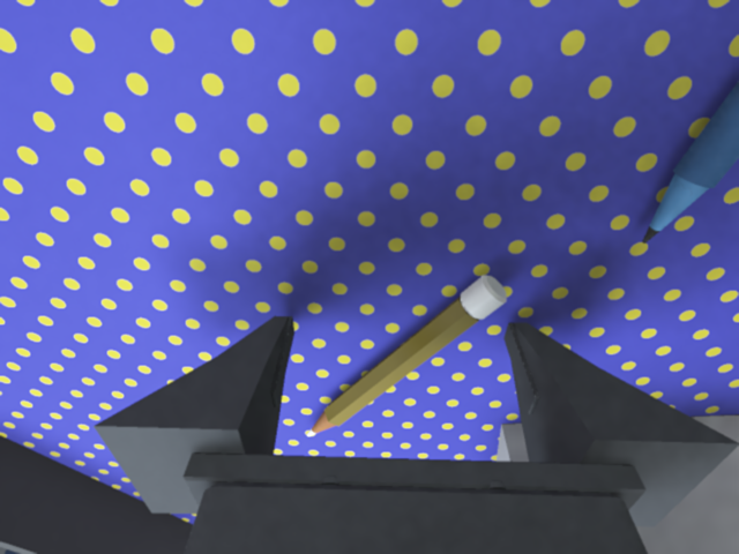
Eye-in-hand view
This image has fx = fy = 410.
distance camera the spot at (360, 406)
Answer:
around 15.5 centimetres
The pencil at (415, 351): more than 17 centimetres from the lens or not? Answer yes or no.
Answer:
no
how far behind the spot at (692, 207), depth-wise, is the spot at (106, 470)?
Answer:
around 10.5 centimetres
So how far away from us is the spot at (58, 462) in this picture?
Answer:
around 21.0 centimetres
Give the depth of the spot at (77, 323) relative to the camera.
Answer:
around 14.5 centimetres
